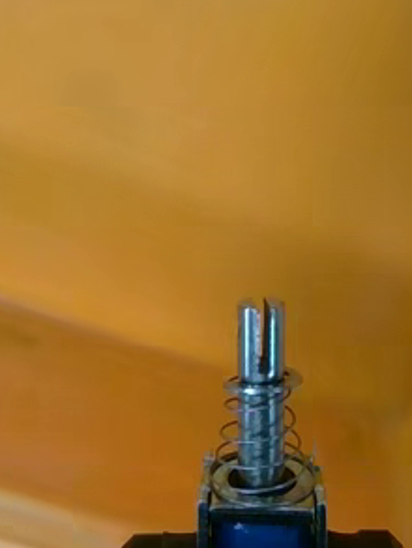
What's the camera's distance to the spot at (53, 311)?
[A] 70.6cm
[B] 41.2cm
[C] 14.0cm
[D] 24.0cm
[D] 24.0cm

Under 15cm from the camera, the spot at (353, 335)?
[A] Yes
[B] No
[B] No

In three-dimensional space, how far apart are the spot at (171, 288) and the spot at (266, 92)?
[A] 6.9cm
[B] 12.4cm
[A] 6.9cm

